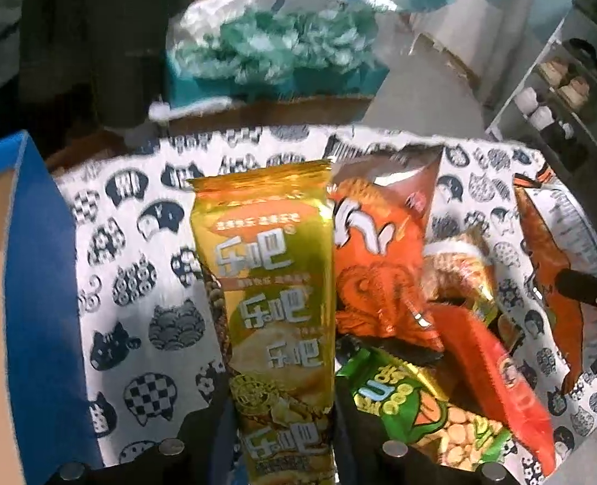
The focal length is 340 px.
Checking the long gold snack packet located at column 272, row 284 against the open blue cardboard box located at column 41, row 255, the one with less depth is the long gold snack packet.
The image puts the spot at pixel column 482, row 65 at a depth of 133 centimeters.
The actual distance between the spot at pixel column 240, row 182 and the cat-print tablecloth located at column 139, row 277 is close to 18 centimeters.
Relative to the camera, the orange bag located at column 376, row 267 sits at a depth of 18 centimeters.
